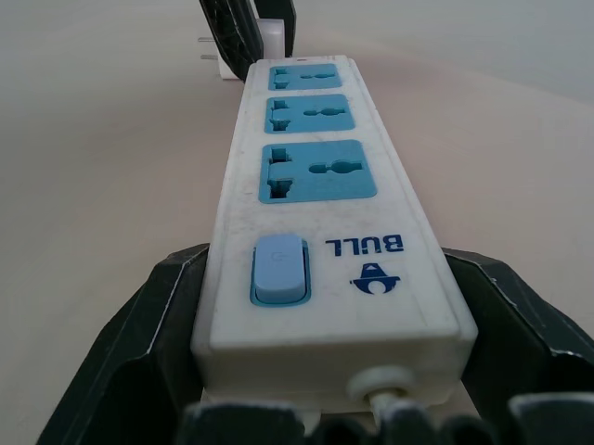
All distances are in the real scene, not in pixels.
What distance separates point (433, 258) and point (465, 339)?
18 millimetres

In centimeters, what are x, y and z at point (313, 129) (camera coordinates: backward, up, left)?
(-12.6, 3.2, -0.7)

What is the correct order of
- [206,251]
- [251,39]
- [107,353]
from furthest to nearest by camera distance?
[251,39] > [206,251] > [107,353]

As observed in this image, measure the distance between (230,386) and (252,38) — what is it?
19.3 cm

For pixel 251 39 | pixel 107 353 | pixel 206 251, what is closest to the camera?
pixel 107 353

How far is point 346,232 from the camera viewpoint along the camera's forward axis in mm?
85

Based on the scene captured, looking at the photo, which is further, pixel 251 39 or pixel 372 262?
pixel 251 39

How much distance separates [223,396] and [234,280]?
0.87 inches

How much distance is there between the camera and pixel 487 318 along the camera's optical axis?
6.7cm

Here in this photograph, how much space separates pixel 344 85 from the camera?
158 millimetres

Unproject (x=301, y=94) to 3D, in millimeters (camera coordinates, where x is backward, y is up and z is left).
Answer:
(-150, 53, -4)

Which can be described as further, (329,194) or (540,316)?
(329,194)

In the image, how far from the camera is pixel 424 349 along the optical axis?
6.6 cm

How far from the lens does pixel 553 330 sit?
0.058m

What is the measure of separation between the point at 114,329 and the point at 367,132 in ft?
0.314

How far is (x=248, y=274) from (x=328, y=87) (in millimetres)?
108

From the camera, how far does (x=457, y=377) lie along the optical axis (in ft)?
0.229

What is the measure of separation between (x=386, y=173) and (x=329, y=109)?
50 millimetres

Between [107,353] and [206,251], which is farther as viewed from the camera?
[206,251]

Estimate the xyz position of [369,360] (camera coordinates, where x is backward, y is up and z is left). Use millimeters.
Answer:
(-68, -26, -14)

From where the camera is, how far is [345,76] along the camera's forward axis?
0.551 ft

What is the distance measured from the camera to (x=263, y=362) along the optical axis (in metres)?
0.067

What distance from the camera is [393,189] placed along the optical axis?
0.096m
